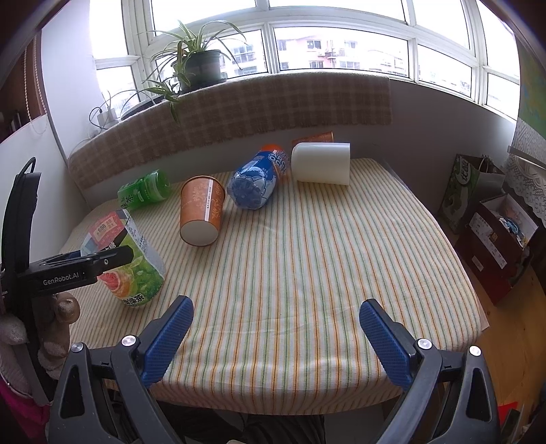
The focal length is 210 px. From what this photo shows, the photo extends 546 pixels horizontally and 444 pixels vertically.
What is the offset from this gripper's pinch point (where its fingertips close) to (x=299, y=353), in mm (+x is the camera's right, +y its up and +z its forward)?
(22, -67, 37)

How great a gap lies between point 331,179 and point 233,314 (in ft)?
0.836

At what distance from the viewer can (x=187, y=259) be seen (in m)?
0.267

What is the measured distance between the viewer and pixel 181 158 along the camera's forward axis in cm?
45.6

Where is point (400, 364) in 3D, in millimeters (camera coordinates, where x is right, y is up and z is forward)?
(49, -49, 60)

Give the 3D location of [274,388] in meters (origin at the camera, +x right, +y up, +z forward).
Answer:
(0.000, -0.128, 0.145)

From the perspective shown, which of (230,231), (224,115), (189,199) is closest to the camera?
(189,199)

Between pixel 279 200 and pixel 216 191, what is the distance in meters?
0.103

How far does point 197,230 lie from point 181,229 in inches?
0.82

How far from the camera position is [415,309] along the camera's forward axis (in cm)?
17.2

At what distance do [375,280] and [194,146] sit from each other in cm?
45.8

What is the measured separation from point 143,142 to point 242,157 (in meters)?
0.262

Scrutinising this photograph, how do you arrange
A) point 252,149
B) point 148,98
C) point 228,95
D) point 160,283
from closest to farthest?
point 160,283
point 228,95
point 252,149
point 148,98

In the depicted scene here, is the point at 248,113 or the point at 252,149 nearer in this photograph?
the point at 248,113

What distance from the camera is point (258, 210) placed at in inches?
12.79

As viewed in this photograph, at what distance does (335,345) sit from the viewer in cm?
16.5

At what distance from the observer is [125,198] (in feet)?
1.190

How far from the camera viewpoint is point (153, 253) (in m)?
0.236

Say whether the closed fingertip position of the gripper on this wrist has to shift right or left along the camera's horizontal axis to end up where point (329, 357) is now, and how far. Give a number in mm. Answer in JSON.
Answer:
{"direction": "right", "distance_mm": 48}

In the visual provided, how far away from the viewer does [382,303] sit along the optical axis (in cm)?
18.6

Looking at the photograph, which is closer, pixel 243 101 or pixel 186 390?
pixel 186 390

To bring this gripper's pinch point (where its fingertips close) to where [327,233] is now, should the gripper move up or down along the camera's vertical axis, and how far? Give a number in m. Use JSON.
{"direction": "up", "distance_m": 0.042}

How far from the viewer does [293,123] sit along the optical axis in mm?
417

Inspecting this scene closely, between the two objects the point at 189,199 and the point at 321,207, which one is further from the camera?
the point at 321,207

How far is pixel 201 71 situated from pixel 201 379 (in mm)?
651

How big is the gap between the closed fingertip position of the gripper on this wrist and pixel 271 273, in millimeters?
106

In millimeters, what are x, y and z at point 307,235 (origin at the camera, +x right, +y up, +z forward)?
(43, 2, 270)
